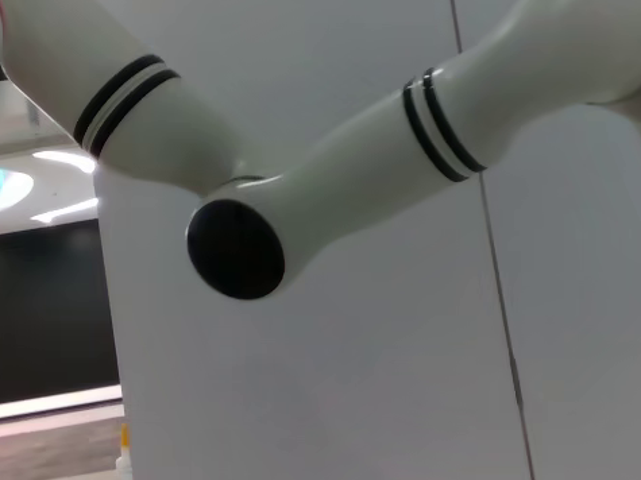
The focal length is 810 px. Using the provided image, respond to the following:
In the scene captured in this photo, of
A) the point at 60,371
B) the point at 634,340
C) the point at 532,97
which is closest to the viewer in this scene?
the point at 532,97

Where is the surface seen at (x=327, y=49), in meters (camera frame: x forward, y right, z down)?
(0.832, 0.007, -0.196)

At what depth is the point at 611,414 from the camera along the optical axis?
795mm

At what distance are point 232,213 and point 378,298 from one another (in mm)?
370

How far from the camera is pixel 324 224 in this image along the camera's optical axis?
0.476 metres

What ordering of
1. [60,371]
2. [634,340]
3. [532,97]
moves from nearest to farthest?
[532,97], [634,340], [60,371]

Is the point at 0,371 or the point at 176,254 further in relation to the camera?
the point at 0,371

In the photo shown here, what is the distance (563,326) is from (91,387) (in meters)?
4.996

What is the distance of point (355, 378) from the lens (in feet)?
2.674

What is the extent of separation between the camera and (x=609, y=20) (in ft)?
1.348

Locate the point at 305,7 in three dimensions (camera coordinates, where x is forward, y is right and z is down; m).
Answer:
(0.836, -0.015, -0.240)

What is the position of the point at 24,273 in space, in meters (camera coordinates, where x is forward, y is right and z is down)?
(5.462, -1.964, 0.218)

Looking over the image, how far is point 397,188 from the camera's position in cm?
46.8

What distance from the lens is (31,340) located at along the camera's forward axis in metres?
5.439

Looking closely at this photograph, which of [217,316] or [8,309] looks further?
[8,309]

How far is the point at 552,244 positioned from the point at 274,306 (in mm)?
282

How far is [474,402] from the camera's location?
804 millimetres

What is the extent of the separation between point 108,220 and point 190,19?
0.225m

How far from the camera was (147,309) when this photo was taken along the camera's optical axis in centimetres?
83.0

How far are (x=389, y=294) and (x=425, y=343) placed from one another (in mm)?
59

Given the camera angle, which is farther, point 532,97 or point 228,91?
point 228,91

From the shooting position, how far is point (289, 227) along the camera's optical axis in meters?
0.473

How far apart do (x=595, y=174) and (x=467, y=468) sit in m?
0.312
